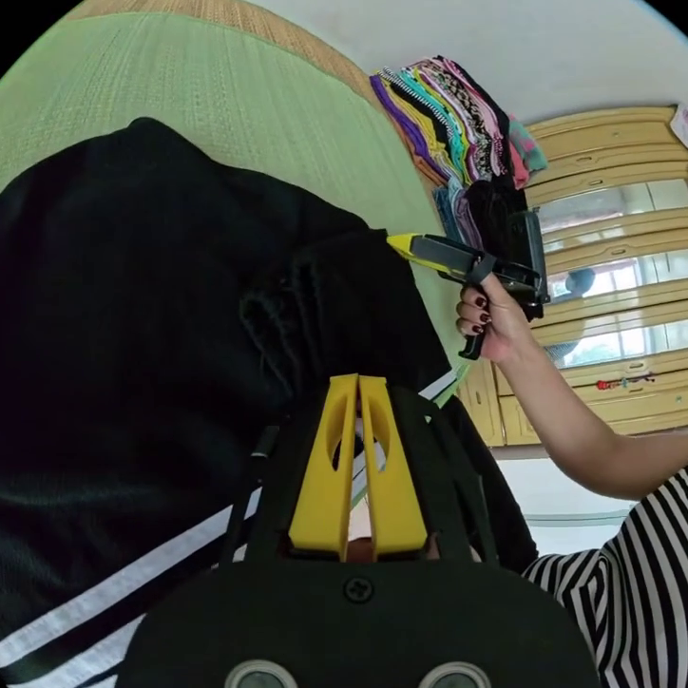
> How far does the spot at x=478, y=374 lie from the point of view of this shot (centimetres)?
About 145.7 centimetres.
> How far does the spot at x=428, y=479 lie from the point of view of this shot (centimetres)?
About 6.9 centimetres.
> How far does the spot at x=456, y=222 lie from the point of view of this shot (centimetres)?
About 61.9 centimetres.
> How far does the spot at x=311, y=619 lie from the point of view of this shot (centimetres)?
About 3.3 centimetres.
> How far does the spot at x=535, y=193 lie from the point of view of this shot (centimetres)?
About 100.6 centimetres.
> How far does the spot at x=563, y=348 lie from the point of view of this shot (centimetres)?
About 114.7 centimetres.
